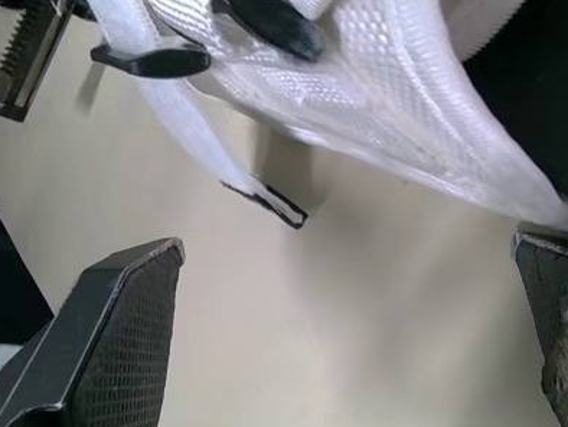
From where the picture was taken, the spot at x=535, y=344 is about 0.094 metres away.
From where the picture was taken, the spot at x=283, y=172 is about 0.142 metres away.
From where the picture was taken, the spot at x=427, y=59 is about 0.061 metres away.
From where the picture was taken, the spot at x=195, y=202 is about 0.160 metres away.
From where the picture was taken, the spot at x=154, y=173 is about 0.174 metres away.
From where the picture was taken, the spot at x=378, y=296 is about 0.116 metres away.
